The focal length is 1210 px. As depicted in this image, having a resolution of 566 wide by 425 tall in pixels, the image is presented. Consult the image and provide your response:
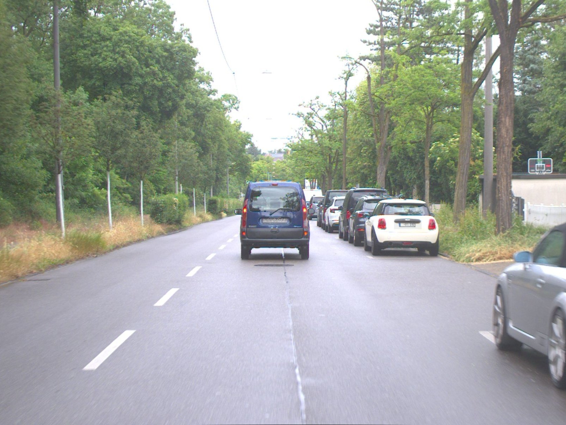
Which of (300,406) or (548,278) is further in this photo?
(548,278)

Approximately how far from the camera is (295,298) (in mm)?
18042

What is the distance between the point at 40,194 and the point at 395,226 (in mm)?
30956

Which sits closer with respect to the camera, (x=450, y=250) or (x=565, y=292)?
(x=565, y=292)

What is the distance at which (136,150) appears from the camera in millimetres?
41017

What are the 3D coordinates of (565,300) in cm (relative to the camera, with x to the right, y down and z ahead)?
(222, 69, 947)

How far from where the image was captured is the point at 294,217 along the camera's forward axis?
89.2 feet

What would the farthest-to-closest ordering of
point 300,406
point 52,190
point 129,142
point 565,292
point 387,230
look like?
point 52,190 > point 129,142 > point 387,230 > point 565,292 > point 300,406

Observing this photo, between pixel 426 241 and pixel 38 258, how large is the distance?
1016cm

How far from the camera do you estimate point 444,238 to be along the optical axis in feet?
100

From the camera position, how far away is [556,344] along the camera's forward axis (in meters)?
9.89

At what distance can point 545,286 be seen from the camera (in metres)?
10.3

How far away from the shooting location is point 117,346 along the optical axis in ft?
39.5

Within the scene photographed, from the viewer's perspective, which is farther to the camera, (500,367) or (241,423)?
(500,367)

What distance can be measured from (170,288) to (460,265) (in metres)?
9.15

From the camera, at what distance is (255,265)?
25619 mm

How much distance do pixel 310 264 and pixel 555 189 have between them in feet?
73.0

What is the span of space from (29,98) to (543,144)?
1780 inches

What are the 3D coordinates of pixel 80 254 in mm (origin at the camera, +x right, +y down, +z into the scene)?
(-4969, 1021, 29740)

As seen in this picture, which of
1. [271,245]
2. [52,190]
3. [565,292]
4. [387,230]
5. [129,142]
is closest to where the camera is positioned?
[565,292]

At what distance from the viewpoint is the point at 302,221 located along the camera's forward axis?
2737 cm

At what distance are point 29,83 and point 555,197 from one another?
26959 millimetres

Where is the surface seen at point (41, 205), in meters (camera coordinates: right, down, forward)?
(-11.39, -0.33, 57.36)
